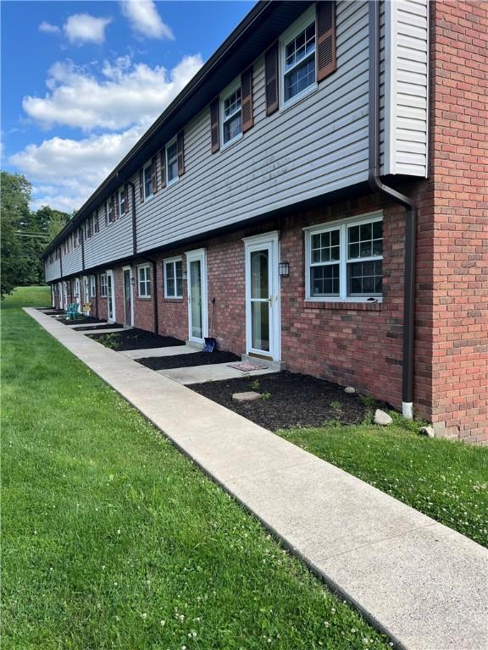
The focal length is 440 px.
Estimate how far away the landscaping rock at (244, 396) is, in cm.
610.0
